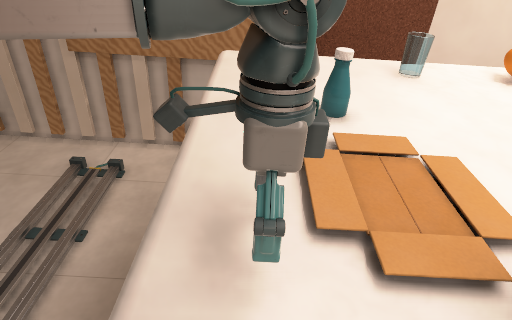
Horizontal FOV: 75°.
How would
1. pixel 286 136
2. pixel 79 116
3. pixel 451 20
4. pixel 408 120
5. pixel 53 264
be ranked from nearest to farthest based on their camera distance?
pixel 286 136 < pixel 408 120 < pixel 53 264 < pixel 451 20 < pixel 79 116

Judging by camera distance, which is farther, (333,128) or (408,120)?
(408,120)

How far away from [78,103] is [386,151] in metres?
1.825

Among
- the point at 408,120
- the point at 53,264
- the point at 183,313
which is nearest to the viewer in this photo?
the point at 183,313

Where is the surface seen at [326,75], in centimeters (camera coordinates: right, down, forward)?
(19.1, -22.9, 90.6)

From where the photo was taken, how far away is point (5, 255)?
49.12 inches

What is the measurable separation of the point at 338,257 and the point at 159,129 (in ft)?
5.852

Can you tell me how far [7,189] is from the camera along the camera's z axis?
1613 mm

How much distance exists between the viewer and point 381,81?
89.0 cm

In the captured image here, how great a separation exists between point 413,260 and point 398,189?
136 millimetres

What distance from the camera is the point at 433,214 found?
1.382ft

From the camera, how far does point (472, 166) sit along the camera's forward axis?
0.547m

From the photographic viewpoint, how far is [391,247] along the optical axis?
14.16 inches

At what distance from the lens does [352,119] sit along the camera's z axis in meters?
0.675

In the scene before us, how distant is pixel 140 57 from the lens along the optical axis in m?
1.729

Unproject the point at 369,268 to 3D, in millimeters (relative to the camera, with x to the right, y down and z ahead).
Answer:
(121, 116, 357)

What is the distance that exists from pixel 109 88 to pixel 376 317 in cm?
184.5

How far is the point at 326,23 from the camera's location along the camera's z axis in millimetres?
228

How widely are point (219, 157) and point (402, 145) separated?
30.3 cm

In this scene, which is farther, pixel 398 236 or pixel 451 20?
pixel 451 20

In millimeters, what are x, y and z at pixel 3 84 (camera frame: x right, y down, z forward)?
(-1407, -421, 1865)

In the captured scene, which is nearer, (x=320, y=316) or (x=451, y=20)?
(x=320, y=316)

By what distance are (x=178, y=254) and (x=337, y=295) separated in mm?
168
